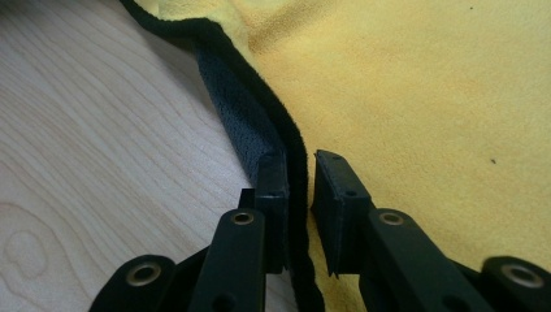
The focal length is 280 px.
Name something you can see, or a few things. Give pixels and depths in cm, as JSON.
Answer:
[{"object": "black hem", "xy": [295, 169], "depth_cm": 9.6}]

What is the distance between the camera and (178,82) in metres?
0.156

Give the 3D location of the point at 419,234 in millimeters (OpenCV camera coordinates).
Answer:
(33, 18, 64)

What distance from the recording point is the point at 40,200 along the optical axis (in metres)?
0.125

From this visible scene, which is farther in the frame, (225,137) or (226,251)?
(225,137)

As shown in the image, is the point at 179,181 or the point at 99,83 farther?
the point at 99,83

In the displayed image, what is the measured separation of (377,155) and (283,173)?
5.8 centimetres

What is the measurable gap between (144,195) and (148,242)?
21 mm

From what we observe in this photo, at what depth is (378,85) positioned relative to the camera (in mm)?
148

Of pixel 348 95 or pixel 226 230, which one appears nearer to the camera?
pixel 226 230

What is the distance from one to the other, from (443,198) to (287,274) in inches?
2.92

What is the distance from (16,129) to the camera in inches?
5.83

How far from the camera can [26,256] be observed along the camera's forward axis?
0.113 metres

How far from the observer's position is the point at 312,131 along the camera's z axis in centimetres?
13.2

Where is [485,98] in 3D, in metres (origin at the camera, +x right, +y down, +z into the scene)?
(0.106, -0.029, 0.140)

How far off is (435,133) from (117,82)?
6.79 inches

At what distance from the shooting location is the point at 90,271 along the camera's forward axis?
108 mm

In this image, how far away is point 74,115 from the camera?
0.151 m
